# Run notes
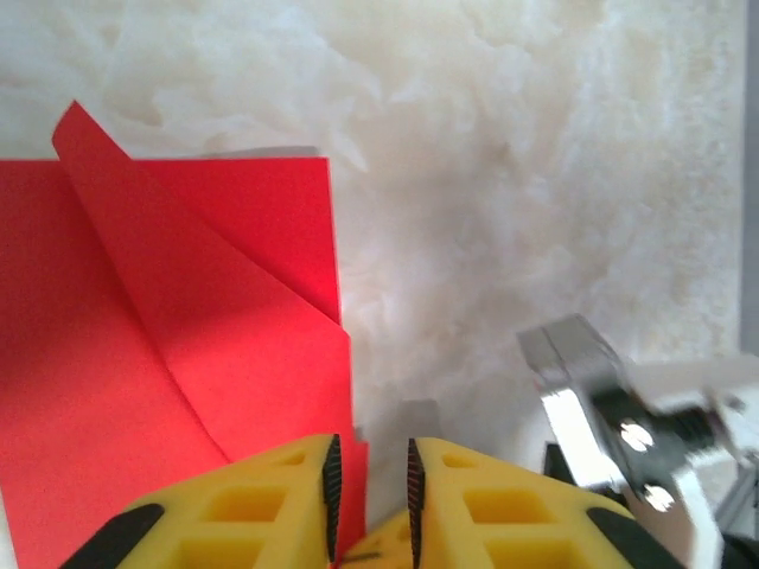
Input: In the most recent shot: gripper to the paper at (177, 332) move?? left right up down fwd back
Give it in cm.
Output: 5.5cm left; 0.4cm up; 4.2cm forward
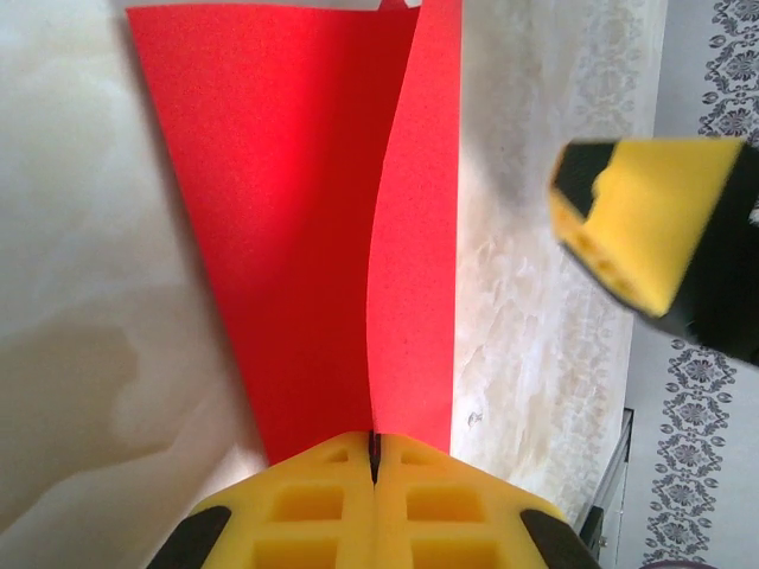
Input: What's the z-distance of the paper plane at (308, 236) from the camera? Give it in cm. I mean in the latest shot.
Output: about 9.4cm
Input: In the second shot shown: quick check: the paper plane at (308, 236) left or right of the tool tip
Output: left
